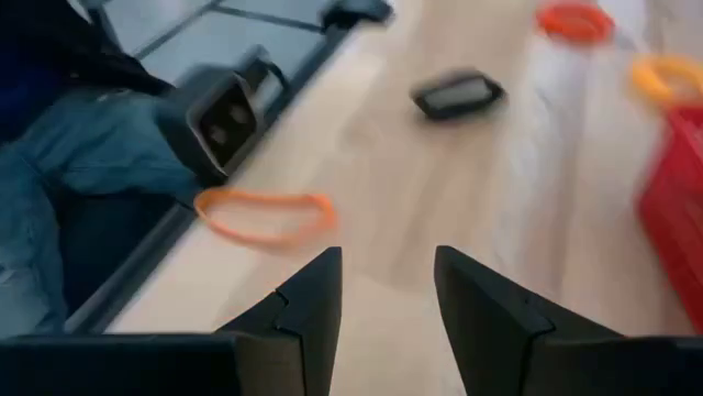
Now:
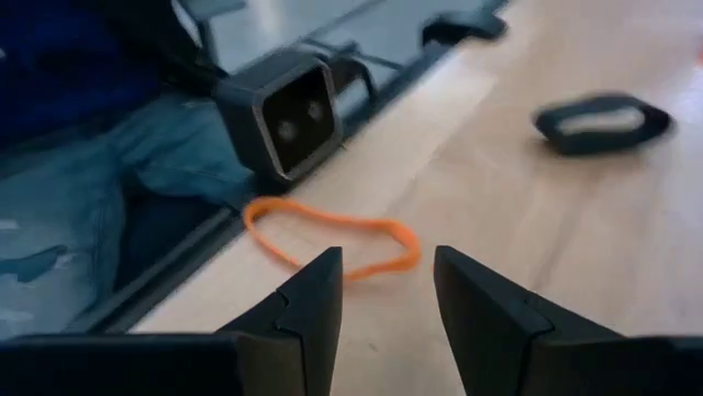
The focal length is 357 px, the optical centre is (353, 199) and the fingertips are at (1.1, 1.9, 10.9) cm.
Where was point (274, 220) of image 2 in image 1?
[220, 207]
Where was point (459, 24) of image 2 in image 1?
[353, 11]
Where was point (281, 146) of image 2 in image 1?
[217, 149]
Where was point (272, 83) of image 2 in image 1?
[202, 100]
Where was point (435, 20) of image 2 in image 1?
[333, 7]
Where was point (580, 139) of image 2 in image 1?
[446, 109]
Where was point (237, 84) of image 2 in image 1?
[171, 104]
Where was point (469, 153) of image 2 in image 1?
[367, 128]
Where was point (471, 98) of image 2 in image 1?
[367, 80]
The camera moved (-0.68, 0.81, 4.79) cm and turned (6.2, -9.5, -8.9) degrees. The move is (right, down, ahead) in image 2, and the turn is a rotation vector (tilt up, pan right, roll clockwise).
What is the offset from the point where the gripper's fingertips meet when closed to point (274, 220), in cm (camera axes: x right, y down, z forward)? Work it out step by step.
Same point in image 1: (220, 207)
Lens distortion: small
Corrected for the turn = (220, 207) rotated by (-6.2, 9.5, 8.9) degrees = (281, 229)
Disparity in y = 229 - 220 = 9 px, too small to triangulate
Estimated depth ≈ 16.0 cm
Right of the camera = (x - centre x) * depth / focal length = (274 - 353) * 16.0 / 357 = -3.5 cm
Down from the camera = (y - centre y) * depth / focal length = (220 - 199) * 16.0 / 357 = 0.9 cm
Offset = (right, down, depth) - fingertips = (-3.5, 0.9, 16.0) - (1.1, 1.9, 10.9) = (-4.6, -1.0, 5.1) cm
Between the fingers? no
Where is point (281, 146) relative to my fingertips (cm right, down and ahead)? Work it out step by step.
Same point in image 1: (217, 149)
Lens distortion: small
Corrected for the turn = (217, 149) rotated by (-6.2, 9.5, 8.9) degrees = (288, 174)
Disparity in y = 174 - 146 = 28 px
Pixels from centre = 174 - 199 = -25 px
Depth = (focal length * move down - pixels from centre * move ahead) / disparity = (357 * 0.81 - (-25) * 4.79) / 28 = (289.17 - (-119.75)) / 28 = 408.92 / 28 = 14.6 cm
Right of the camera = (x - centre x) * depth / focal length = (281 - 353) * 14.6 / 357 = -2.9 cm
Down from the camera = (y - centre y) * depth / focal length = (146 - 199) * 14.6 / 357 = -2.2 cm
Offset = (right, down, depth) - fingertips = (-2.9, -2.2, 14.6) - (1.1, 1.9, 10.9) = (-4.0, -4.1, 3.7) cm
Between the fingers? no
